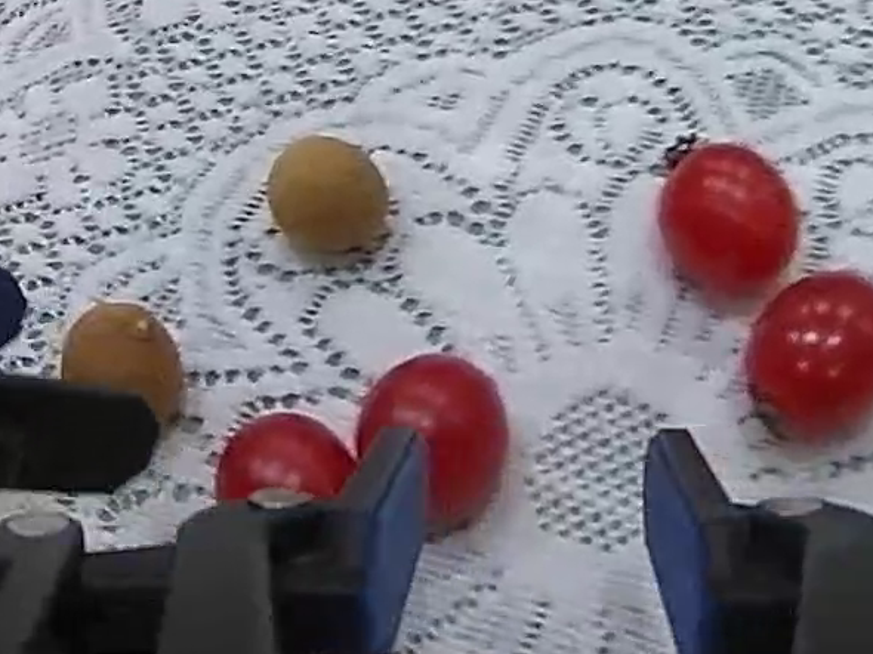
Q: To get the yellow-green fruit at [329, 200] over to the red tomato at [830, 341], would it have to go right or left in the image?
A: right
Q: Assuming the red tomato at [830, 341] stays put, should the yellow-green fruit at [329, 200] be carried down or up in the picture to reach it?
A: down
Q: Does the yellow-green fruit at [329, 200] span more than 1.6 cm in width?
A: Yes
